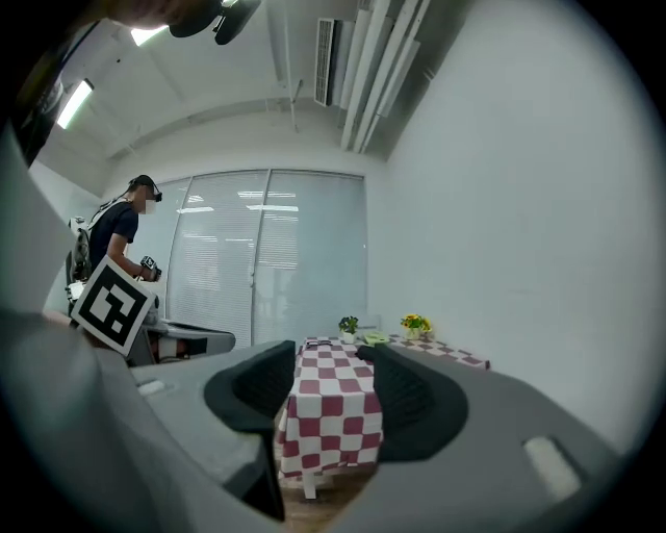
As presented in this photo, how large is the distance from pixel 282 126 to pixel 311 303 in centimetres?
236.1

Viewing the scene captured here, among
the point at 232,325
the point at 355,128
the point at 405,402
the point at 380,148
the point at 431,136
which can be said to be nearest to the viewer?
the point at 405,402

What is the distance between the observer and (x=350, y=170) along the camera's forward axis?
1.681 m

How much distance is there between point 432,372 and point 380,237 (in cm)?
162.9

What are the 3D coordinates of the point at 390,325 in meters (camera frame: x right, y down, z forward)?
(0.534, 0.551, 1.398)

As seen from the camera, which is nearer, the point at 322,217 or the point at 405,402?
the point at 405,402

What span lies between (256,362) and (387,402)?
75mm

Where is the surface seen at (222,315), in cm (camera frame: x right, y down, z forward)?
(-108.1, 46.8, 129.1)

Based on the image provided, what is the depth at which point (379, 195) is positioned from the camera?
5.478 ft

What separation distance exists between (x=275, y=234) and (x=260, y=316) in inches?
31.49

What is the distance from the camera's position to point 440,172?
849mm

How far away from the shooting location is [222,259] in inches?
54.06

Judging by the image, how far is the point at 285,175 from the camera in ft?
5.236

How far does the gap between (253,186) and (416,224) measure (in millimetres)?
1700

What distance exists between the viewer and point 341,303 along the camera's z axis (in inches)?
57.39

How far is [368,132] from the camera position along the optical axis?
56.17 inches

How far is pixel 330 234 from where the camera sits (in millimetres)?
1548

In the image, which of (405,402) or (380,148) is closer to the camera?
(405,402)

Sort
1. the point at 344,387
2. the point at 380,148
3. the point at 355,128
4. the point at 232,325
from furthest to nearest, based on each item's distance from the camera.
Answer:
the point at 380,148 → the point at 355,128 → the point at 232,325 → the point at 344,387

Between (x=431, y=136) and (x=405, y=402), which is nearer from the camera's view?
(x=405, y=402)

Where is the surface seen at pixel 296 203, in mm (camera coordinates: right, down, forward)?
(-404, -671, 1558)

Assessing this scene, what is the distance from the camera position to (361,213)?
5.335 ft

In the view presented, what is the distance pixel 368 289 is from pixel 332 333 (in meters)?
0.540
